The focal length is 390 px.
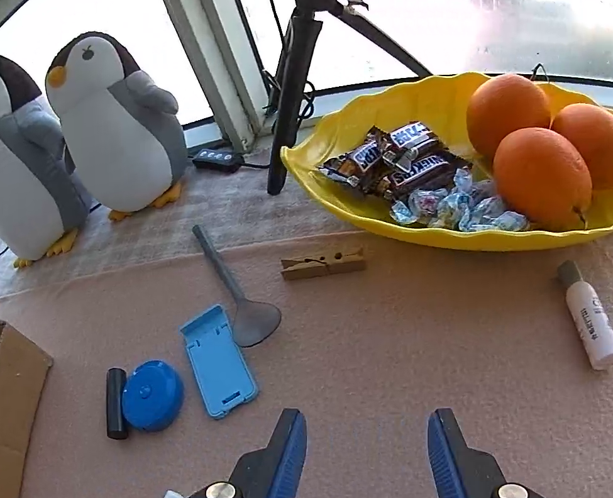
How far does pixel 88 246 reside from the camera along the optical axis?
42.4 centimetres

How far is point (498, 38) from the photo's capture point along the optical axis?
34.7 cm

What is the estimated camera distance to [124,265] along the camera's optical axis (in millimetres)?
369

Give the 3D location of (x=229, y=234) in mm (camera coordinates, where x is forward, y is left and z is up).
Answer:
(344, 69, 14)

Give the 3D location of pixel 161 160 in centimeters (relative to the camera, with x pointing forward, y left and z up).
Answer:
(38.4, 15.3, 9.7)

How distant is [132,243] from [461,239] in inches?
12.95

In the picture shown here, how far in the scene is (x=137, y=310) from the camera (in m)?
0.315

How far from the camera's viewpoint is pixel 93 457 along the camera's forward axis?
23.2 centimetres

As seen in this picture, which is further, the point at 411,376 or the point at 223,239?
the point at 223,239

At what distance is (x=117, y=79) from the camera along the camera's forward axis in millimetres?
327

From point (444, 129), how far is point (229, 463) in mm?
327

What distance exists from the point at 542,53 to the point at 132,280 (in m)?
0.492

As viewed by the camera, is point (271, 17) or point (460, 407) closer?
point (460, 407)

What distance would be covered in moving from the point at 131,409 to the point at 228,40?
343mm

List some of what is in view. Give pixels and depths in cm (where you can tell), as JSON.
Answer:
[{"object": "box", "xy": [9, 417]}, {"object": "black cylinder", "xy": [114, 403], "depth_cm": 24.1}, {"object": "tripod", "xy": [295, 90], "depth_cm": 30.6}, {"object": "wooden clothespin", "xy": [324, 263], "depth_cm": 26.9}, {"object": "yellow leaf-shaped dish", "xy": [490, 244], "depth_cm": 20.3}, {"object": "blue round tape measure", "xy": [152, 395], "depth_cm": 23.6}]

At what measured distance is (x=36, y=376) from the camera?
28.8cm

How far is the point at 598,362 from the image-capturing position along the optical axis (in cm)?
16.3

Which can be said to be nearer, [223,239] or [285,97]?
[285,97]
